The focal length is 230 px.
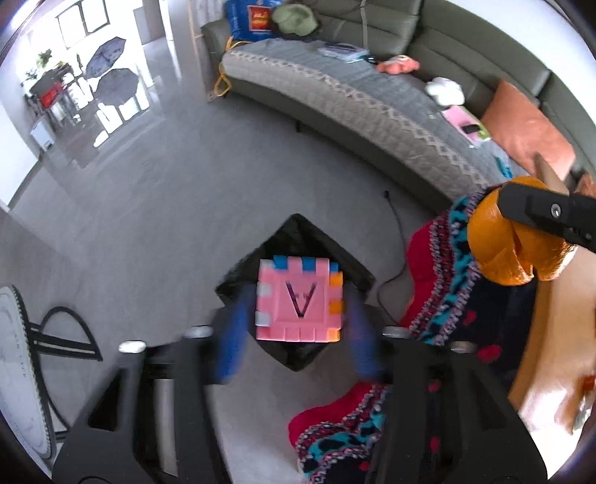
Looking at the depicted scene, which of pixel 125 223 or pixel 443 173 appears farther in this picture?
pixel 125 223

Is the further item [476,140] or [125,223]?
[125,223]

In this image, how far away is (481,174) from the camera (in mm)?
565

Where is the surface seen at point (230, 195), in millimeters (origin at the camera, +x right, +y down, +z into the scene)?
(-307, -188, 975)

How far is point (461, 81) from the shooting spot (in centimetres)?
70.3

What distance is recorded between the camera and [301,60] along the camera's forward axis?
781mm

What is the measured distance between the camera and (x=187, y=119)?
4.042 feet

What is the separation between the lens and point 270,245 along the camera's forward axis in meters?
0.67

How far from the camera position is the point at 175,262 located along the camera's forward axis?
82.4 cm

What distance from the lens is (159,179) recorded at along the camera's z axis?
1.01m

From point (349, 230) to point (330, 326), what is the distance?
0.85 metres

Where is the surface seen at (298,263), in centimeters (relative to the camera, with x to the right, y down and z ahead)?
(0.0, 1.2, 10.6)

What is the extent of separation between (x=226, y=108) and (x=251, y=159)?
0.55 meters

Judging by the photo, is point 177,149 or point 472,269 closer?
point 472,269

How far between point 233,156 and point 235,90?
45.7 cm

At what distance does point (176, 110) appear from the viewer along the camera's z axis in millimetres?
1294

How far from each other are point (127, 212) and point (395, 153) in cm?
123.8

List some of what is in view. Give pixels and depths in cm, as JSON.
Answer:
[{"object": "black bin", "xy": [298, 238], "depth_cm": 68.4}]
